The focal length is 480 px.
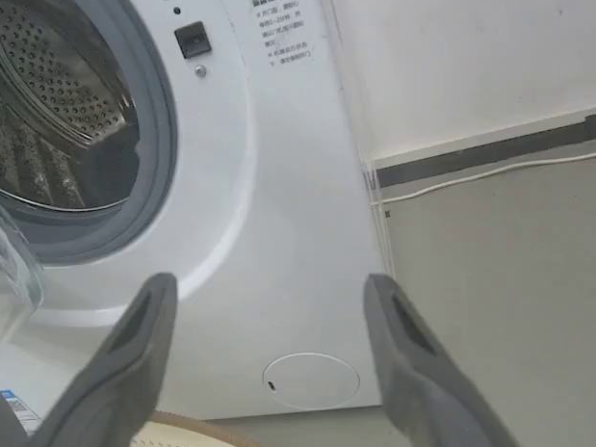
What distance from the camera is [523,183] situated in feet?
2.94

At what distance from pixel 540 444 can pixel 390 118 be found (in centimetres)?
61.3

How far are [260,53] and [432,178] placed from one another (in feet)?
2.37

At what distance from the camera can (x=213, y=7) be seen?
33.6 centimetres

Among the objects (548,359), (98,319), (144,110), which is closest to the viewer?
(144,110)

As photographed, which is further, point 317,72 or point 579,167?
point 579,167

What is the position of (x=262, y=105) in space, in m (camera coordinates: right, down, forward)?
(-0.027, -0.087, 0.355)

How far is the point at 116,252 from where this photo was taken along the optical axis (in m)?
0.47

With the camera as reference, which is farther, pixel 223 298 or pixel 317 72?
pixel 223 298

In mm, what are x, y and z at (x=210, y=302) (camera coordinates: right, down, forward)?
(-91, 81, 477)

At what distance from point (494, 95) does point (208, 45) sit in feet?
2.27

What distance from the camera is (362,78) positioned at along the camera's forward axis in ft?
2.92

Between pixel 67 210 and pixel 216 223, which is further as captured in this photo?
pixel 67 210

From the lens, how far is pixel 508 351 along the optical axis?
0.62 meters

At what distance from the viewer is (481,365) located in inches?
24.14

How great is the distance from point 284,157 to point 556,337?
46.1 cm

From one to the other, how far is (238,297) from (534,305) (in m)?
0.43

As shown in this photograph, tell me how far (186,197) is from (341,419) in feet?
1.18

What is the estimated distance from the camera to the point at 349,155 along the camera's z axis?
1.232ft

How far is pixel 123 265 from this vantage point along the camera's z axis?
0.48 metres

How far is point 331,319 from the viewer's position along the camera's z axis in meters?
0.48

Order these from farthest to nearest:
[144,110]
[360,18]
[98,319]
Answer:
1. [360,18]
2. [98,319]
3. [144,110]

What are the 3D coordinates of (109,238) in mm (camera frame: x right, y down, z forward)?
(-188, 14, 456)
